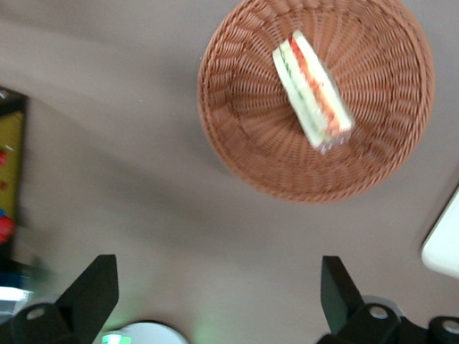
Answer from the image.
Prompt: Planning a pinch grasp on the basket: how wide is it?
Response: 29.0 cm

